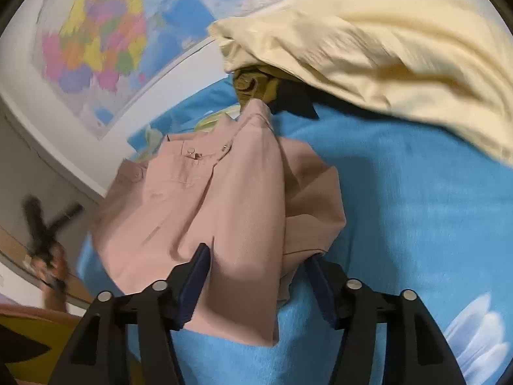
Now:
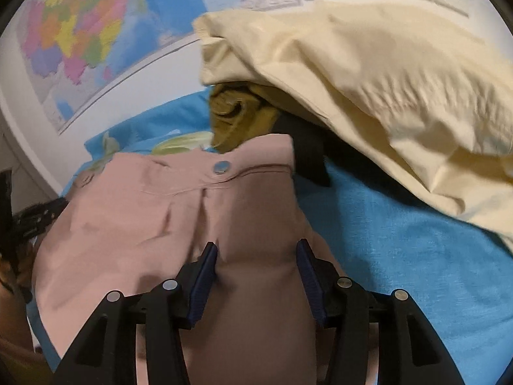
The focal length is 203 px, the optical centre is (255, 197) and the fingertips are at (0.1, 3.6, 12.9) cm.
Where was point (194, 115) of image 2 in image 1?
[222, 96]
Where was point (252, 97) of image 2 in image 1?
[261, 75]
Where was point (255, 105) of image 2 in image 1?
[264, 79]
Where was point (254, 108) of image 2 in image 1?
[264, 81]
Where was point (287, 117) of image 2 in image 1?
[284, 82]
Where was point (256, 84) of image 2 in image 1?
[261, 65]
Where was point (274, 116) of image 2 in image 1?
[277, 84]
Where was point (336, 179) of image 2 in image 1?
[322, 115]
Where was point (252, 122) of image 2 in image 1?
[265, 91]
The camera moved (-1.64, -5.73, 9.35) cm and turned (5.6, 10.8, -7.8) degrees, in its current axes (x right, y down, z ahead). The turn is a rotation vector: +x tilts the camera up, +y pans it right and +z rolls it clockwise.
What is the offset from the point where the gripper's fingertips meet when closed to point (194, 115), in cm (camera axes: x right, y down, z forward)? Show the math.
Match in image 1: (222, 96)
Lens distortion: too large to triangulate
Estimated depth: about 29.7 cm
Right of the camera: about -9.8 cm
Down from the camera: about -13.2 cm
From the fingertips = (right, down, depth) - fingertips = (-9.8, -13.2, 29.7) - (0.1, 3.6, 12.9) = (-9.9, -16.8, 16.8) cm
If I closed now, would that point be between the fingertips? no
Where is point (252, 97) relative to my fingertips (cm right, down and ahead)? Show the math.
Match in image 1: (261, 75)
Lens distortion: too large to triangulate
Estimated depth: about 17.9 cm
Right of the camera: about -0.3 cm
Down from the camera: about -9.6 cm
From the fingertips = (right, down, depth) - fingertips = (-0.3, -9.6, 17.9) - (0.1, 3.6, 12.9) = (-0.4, -13.2, 5.0) cm
If I closed now, would that point be between the fingertips? no
